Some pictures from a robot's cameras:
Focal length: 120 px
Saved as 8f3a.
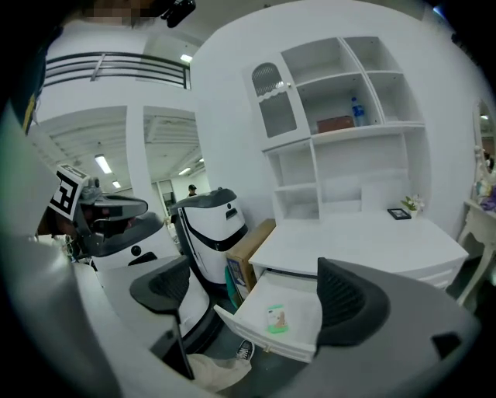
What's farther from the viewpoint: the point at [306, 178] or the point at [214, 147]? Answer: The point at [214, 147].
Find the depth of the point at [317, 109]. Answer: 2.2 ft.
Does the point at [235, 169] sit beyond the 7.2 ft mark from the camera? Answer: No.
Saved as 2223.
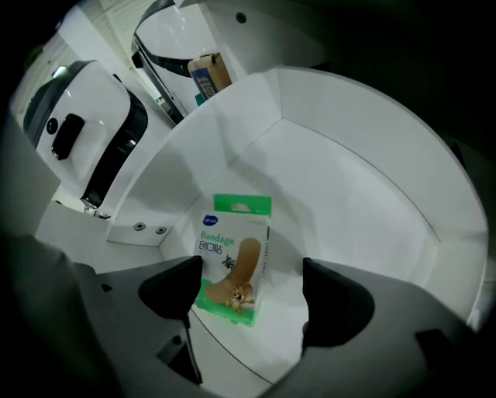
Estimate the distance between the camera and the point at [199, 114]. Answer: 0.3 ft.
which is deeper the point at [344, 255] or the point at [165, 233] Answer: The point at [165, 233].
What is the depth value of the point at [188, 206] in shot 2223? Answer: 0.5 ft.
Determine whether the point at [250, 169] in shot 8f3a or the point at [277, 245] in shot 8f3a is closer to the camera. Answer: The point at [277, 245] in shot 8f3a.
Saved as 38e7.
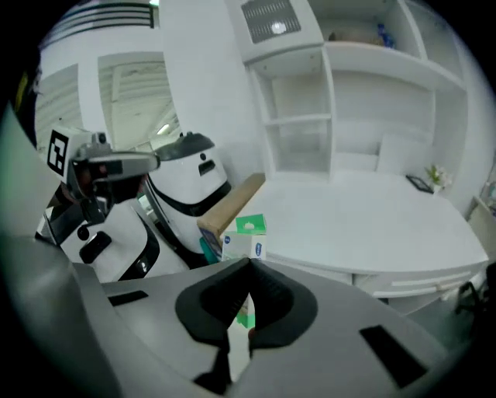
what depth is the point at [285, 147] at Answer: 2.5 ft.
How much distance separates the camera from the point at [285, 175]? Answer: 1.9 ft.
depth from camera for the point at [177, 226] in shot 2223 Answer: 0.5 ft.
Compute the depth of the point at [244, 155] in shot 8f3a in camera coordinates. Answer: 4.3 ft.
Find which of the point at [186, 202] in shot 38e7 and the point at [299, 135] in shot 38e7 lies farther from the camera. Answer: The point at [186, 202] in shot 38e7.
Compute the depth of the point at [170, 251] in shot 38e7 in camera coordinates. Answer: 2.4 ft.
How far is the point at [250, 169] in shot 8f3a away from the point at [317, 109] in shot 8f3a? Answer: 2.8 ft.
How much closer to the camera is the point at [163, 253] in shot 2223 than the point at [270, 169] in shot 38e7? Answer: 1.4 ft.
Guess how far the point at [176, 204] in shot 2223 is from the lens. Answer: 0.4 ft.
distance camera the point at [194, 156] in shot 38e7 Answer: 2.5 ft.
